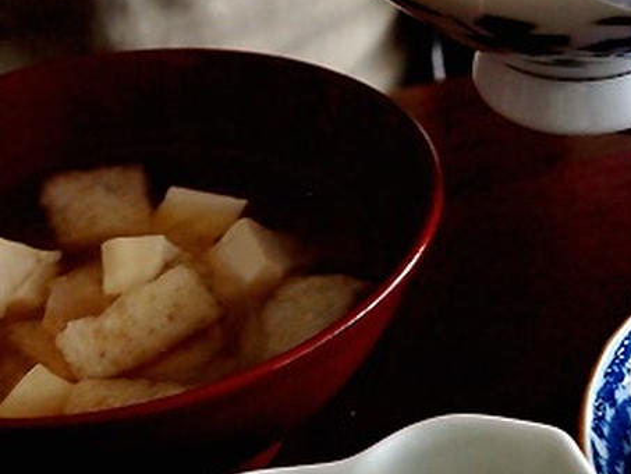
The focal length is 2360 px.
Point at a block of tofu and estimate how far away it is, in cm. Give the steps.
Location: (139, 325)
Opposite edges: (66, 360), (209, 289)
Span in the image = sqrt((209 - 66)^2 + (360 - 289)^2) = 160 px
True span ≈ 2.9 cm
Distance from the camera = focal length * true span / span in the image = 2360 * 2.9 / 160 = 42.8 cm
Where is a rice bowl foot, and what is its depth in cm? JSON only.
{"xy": [588, 89], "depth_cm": 43.0}
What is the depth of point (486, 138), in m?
0.538
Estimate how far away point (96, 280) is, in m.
0.450
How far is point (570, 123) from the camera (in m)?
0.433
